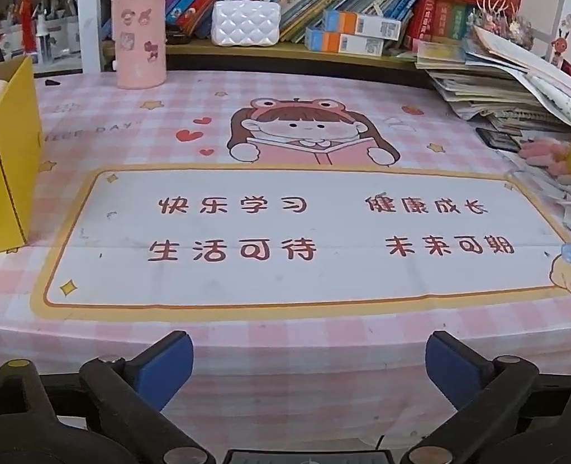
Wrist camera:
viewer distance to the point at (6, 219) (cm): 29
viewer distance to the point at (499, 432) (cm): 6
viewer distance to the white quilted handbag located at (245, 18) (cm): 69
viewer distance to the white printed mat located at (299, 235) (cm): 36
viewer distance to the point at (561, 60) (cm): 71
